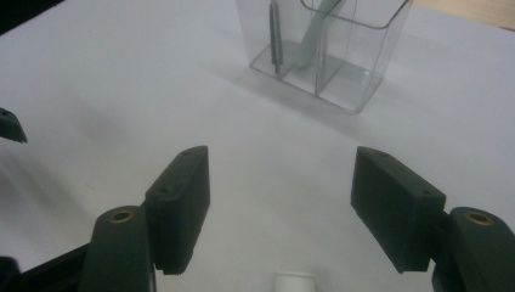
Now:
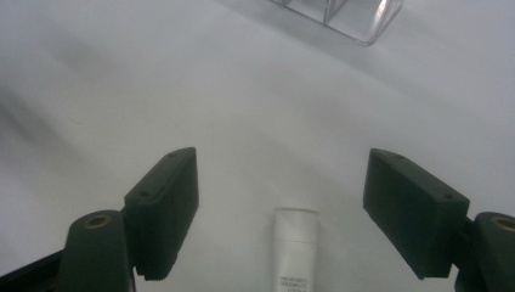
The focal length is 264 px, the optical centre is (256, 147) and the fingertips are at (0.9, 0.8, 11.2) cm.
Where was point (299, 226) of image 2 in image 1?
[299, 289]
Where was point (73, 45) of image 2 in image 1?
[95, 117]
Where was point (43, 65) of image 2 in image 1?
[67, 135]
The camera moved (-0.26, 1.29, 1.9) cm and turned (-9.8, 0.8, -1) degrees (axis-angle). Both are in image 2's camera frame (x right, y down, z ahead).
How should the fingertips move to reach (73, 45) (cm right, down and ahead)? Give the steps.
Same point in image 1: (95, 117)
Lens distortion: small
With the camera's turn undone = (95, 117) rotated by (9.8, -0.8, 1) degrees = (85, 66)
Shift in y = 66 - 45 = 21 px
Pixels from centre = 66 - 147 = -81 px
Depth = (focal length * move down - pixels from centre * move ahead) / shift = (264 * 1.29 - (-81) * 1.9) / 21 = (340.56 - (-153.9)) / 21 = 494.46 / 21 = 23.5 cm
Right of the camera ~ -16.4 cm
Down from the camera ~ -9.2 cm
From the fingertips = (right, down, depth) - fingertips = (-16.4, -9.2, 23.5) - (0.9, 0.8, 11.2) = (-17.3, -10.0, 12.3) cm
Is that point where the fingertips would close? no
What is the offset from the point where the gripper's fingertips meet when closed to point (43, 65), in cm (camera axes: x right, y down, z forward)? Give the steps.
Same point in image 1: (67, 135)
Lens distortion: small
With the camera's turn undone = (67, 135) rotated by (9.8, -0.8, 1) degrees = (57, 85)
Shift in y = 85 - 65 = 20 px
Pixels from centre = 85 - 147 = -62 px
Depth = (focal length * move down - pixels from centre * move ahead) / shift = (264 * 1.29 - (-62) * 1.9) / 20 = (340.56 - (-117.8)) / 20 = 458.36 / 20 = 22.9 cm
Right of the camera ~ -18.7 cm
Down from the camera ~ -7.2 cm
From the fingertips = (right, down, depth) - fingertips = (-18.7, -7.2, 22.9) - (0.9, 0.8, 11.2) = (-19.6, -8.0, 11.7) cm
Is that point where the fingertips would close? no
